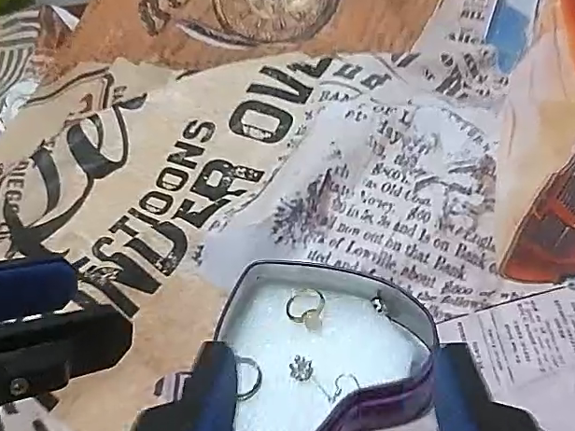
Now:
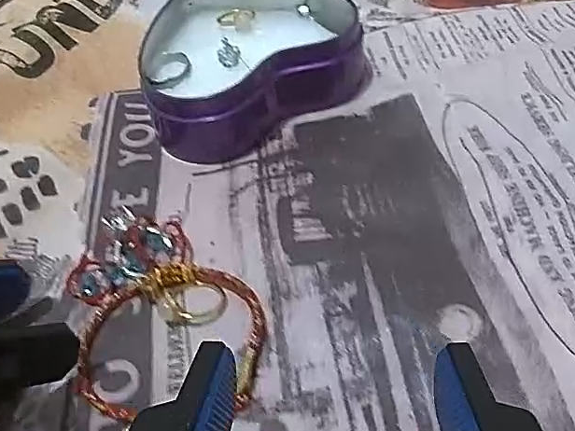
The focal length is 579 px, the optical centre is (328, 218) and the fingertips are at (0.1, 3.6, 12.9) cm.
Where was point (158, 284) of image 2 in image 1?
out of view
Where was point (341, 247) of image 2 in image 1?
out of view
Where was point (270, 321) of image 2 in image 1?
out of view
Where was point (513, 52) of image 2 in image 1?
out of view
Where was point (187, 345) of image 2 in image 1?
out of view
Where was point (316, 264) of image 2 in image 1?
out of view
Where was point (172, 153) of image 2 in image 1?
out of view
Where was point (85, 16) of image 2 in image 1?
[145, 272]
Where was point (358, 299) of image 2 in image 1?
out of view
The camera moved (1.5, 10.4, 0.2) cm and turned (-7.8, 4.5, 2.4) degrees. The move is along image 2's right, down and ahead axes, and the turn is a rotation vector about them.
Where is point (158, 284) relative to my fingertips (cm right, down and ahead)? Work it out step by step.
Same point in image 1: out of view, so can't triangulate
Depth ≈ 18.7 cm
Right of the camera ≈ -5.7 cm
Down from the camera ≈ 2.2 cm
From the fingertips = (right, down, depth) - fingertips = (-5.7, 2.2, 18.7) - (0.1, 3.6, 12.9) = (-5.8, -1.4, 5.8) cm
Is that point where the fingertips would close? no
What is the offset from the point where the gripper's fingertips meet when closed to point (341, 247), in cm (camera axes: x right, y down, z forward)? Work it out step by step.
Same point in image 1: out of view, so can't triangulate
Depth ≈ 18.9 cm
Right of the camera = (x - centre x) * depth / focal length = (341 - 328) * 18.9 / 579 = 0.4 cm
Down from the camera = (y - centre y) * depth / focal length = (247 - 218) * 18.9 / 579 = 0.9 cm
From the fingertips = (right, down, depth) - fingertips = (0.4, 0.9, 18.9) - (0.1, 3.6, 12.9) = (0.3, -2.7, 6.0) cm
Is that point where the fingertips would close? no
